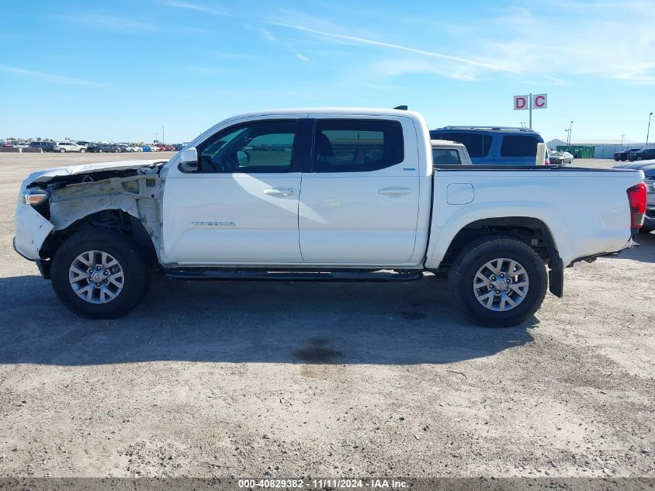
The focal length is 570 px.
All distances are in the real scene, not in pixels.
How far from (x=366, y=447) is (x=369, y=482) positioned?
332 mm

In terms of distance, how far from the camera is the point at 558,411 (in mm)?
3814

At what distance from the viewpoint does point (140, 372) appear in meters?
4.40

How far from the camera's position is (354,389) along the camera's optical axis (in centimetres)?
413

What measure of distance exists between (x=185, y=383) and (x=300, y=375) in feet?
2.83

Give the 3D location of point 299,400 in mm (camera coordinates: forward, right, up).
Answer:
(3955, -196, -1077)

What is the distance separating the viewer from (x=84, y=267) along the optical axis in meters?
5.65

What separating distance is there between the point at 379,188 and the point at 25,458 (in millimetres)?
3498

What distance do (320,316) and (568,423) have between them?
2.74 m

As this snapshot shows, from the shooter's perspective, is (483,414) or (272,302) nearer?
(483,414)

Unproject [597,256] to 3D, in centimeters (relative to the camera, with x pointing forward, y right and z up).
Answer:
(552, 261, -10)

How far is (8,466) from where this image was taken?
315 cm

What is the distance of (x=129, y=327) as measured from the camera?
5456 millimetres

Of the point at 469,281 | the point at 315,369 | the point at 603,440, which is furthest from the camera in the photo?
the point at 469,281

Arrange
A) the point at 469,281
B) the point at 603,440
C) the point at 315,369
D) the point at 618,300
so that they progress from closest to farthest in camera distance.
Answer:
1. the point at 603,440
2. the point at 315,369
3. the point at 469,281
4. the point at 618,300

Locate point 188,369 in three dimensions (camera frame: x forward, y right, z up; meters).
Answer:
(4.47, -1.09, -0.97)

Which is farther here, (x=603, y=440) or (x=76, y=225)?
(x=76, y=225)

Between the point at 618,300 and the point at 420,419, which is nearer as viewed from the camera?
the point at 420,419

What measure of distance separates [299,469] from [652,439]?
2154mm

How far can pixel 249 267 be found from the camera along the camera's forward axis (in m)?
5.66

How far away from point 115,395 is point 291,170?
8.35 feet

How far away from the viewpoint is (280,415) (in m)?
3.74

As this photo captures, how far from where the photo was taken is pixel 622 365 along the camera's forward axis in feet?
15.1
